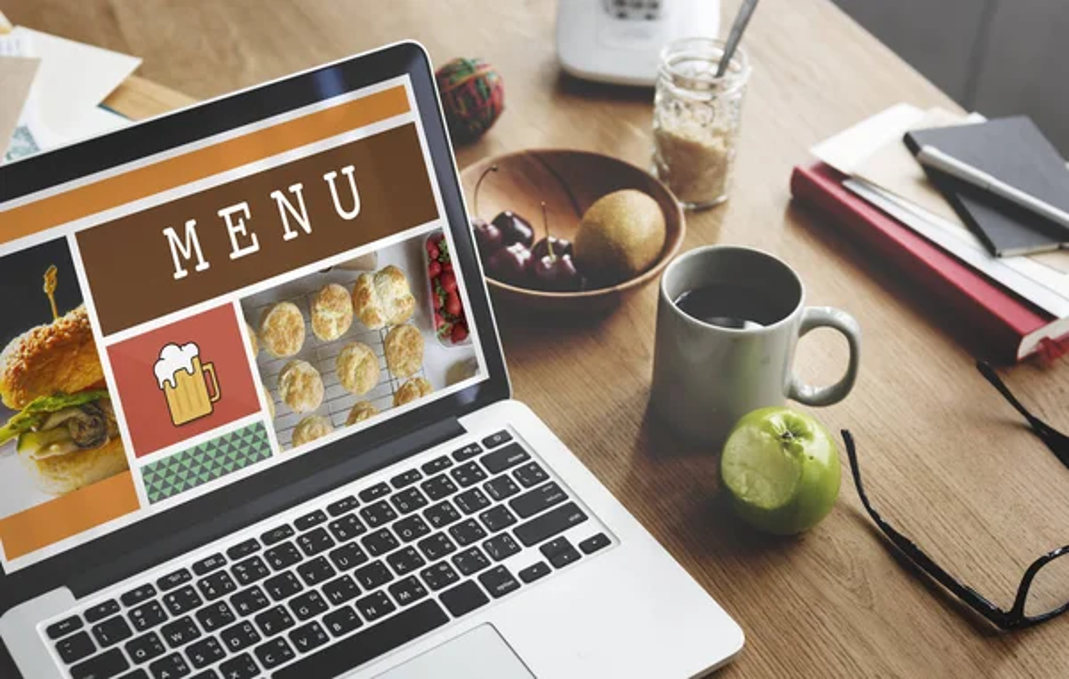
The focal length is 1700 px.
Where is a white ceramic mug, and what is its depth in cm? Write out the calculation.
Pixel: (736, 355)
Edges: (651, 396), (836, 309)
Size in the image = √((836 − 651)² + (396 − 309)²) = 204 px
Physical size ≈ 12.0 cm
Depth = focal length × physical size ÷ size in the image = 1700 × 12.0 ÷ 204 = 100.0 cm
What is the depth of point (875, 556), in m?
0.965
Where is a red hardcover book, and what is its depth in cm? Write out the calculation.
Pixel: (938, 273)
Edges: (795, 170), (1059, 355)
Size in the image = √((1059 − 795)² + (355 − 170)²) = 322 px
Physical size ≈ 20.8 cm
Depth = focal length × physical size ÷ size in the image = 1700 × 20.8 ÷ 322 = 109.8 cm
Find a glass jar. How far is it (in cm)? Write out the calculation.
Pixel: (697, 120)
Edges: (693, 209), (702, 38)
Size in the image = √((702 − 693)² + (209 − 38)²) = 171 px
Physical size ≈ 12.0 cm
Depth = focal length × physical size ÷ size in the image = 1700 × 12.0 ÷ 171 = 119.3 cm
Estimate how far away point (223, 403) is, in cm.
94.7
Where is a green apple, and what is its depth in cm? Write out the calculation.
Pixel: (781, 471)
Edges: (756, 410), (806, 530)
Size in the image = √((806 − 756)² + (530 − 410)²) = 130 px
Physical size ≈ 7.3 cm
Depth = focal length × physical size ÷ size in the image = 1700 × 7.3 ÷ 130 = 95.5 cm
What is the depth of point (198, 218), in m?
0.929
